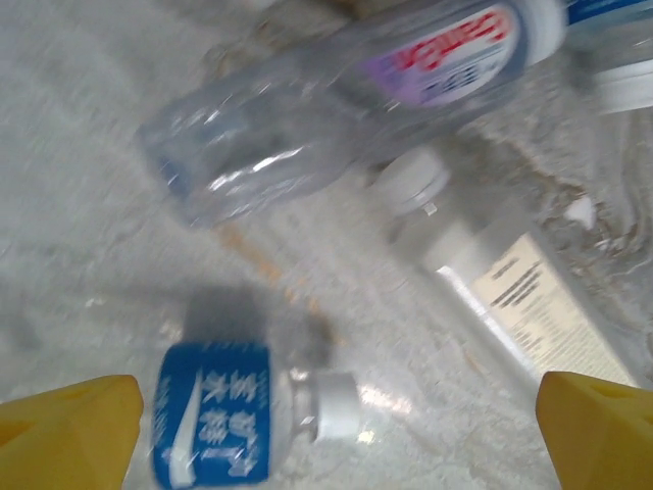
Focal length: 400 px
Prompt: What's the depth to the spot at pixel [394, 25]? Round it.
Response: About 15 centimetres.

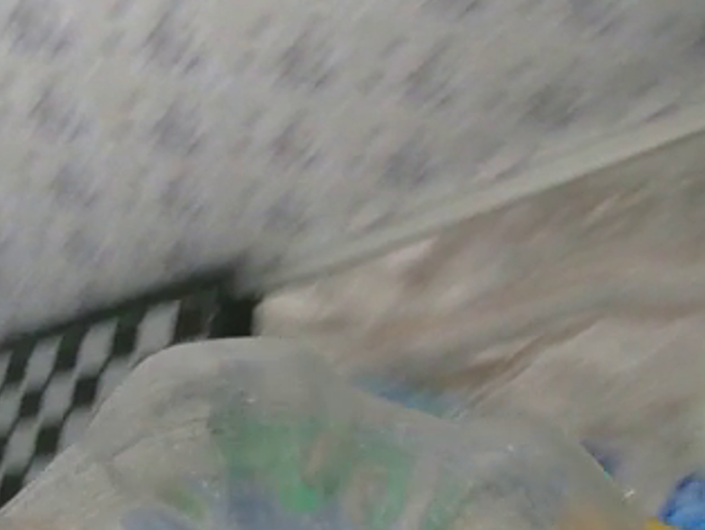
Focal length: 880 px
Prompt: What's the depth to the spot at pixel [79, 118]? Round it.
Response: About 62 centimetres.

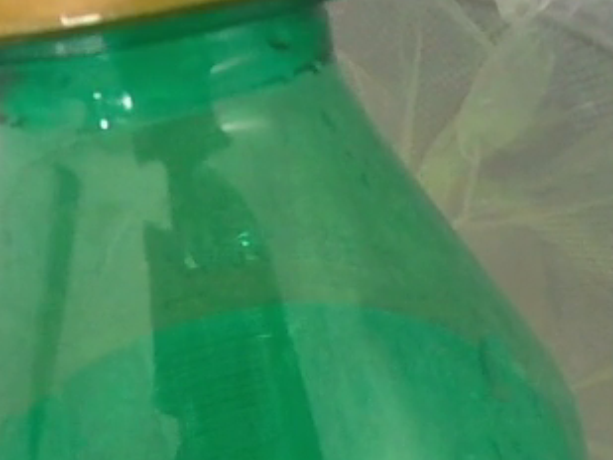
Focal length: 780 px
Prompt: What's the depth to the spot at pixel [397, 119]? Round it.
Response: About 30 centimetres.

